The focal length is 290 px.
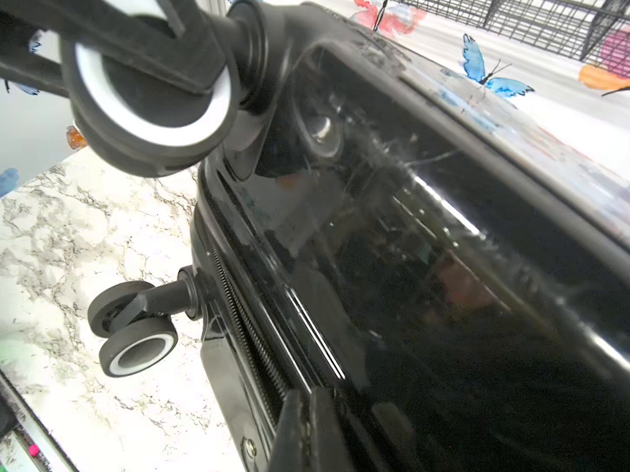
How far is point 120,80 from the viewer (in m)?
0.081

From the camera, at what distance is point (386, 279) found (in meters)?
0.084

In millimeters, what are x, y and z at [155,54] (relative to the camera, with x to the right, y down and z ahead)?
(-43, -45, 76)

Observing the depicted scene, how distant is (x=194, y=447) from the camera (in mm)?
329

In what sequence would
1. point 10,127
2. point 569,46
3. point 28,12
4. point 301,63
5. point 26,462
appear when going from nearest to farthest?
point 28,12
point 301,63
point 26,462
point 569,46
point 10,127

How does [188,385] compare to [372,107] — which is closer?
[372,107]

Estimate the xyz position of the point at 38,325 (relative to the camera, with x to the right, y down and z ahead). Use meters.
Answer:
(-0.387, 0.116, 0.380)

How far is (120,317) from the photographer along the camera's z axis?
0.664ft

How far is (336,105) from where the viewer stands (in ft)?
0.305

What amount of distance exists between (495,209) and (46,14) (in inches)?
4.51

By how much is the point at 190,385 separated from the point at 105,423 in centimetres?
10.3

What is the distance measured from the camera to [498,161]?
77 millimetres

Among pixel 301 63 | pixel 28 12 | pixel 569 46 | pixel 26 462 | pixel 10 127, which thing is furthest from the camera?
pixel 10 127

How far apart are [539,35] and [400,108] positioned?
0.520 meters

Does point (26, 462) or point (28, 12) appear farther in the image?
point (26, 462)

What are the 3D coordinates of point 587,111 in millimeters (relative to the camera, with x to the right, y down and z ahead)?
(404, -172, 460)

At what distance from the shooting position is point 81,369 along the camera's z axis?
0.358 meters

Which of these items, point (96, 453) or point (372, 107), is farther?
point (96, 453)

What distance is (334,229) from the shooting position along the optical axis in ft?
0.309

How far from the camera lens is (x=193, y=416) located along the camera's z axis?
0.345 m

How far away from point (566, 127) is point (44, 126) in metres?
0.913

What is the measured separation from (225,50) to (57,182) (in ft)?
2.020

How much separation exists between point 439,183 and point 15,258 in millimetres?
612
